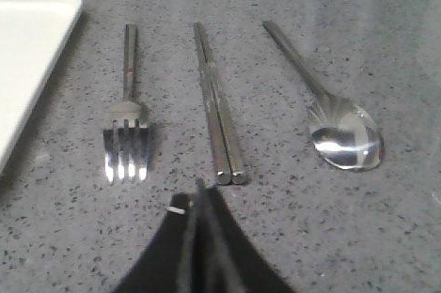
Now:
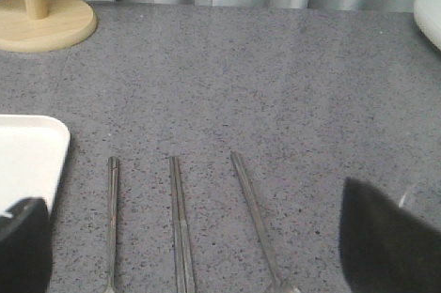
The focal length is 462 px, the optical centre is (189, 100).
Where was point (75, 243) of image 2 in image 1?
[87, 82]
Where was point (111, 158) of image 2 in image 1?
[128, 24]
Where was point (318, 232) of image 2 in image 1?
[371, 74]
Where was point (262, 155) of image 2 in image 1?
[299, 23]
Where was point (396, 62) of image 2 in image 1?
out of view
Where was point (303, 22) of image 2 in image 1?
out of view
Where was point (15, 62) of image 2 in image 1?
out of view
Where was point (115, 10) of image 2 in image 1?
out of view
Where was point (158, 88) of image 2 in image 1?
out of view
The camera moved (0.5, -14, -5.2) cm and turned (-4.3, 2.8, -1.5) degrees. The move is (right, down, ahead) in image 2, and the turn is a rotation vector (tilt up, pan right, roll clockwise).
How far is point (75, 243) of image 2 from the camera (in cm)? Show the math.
Match in image 1: (87, 82)
Lens distortion: small
With the camera's turn undone = (87, 82) rotated by (4.3, -2.8, 1.5) degrees = (63, 44)
Parallax in y = 44 − 243 = -199 px
Pixels from centre = 44 − 100 = -56 px
Depth = (focal length × move down − pixels from centre × move ahead) / parallax = (462 × (-14) − (-56) × (-5.2)) / (-199) = (-6468 − 291.2) / (-199) = -6759.2 / (-199) = 34.0 cm
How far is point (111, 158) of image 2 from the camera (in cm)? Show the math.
Match in image 1: (128, 24)
Lens distortion: small
With the camera's turn undone = (128, 24) rotated by (4.3, -2.8, 1.5) degrees = (106, -15)
Parallax in y = -15 − 158 = -173 px
Pixels from centre = -15 − 100 = -115 px
Depth = (focal length × move down − pixels from centre × move ahead) / parallax = (462 × (-14) − (-115) × (-5.2)) / (-173) = (-6468 − 598) / (-173) = -7066 / (-173) = 40.8 cm
